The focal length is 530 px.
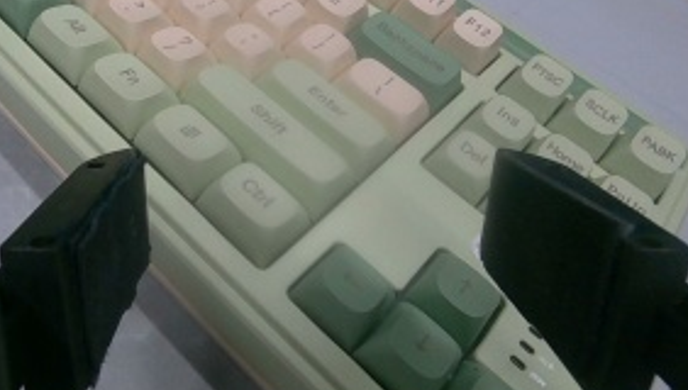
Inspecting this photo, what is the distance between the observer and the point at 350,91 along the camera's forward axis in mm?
155

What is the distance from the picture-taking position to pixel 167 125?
0.411ft

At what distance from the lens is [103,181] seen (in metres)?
0.078

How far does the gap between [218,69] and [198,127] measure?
0.022 metres

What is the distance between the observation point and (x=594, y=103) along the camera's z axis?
0.173m

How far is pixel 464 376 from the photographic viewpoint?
0.384 feet

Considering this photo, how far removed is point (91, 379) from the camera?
6.9 centimetres

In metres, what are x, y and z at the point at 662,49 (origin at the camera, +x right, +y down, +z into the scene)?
(0.170, -0.079, 0.305)

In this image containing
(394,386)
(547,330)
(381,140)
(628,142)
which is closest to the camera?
(547,330)

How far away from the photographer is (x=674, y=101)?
10.86 inches

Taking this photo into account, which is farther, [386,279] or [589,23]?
[589,23]

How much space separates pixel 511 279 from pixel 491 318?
0.040m

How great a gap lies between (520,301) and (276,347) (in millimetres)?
50

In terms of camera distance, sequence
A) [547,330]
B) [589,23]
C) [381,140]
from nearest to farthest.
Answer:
[547,330], [381,140], [589,23]

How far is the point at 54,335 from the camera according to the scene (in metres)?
0.063

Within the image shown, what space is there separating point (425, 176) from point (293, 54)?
0.054m

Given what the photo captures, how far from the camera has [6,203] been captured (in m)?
0.129

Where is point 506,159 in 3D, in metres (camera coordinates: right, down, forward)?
(0.028, -0.006, 0.096)

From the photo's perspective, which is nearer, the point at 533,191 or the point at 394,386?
the point at 533,191

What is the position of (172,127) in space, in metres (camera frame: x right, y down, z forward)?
(-0.042, -0.016, 0.125)

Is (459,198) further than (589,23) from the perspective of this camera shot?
No

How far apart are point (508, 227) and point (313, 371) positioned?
0.050 metres

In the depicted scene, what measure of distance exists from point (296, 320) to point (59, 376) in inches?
2.24
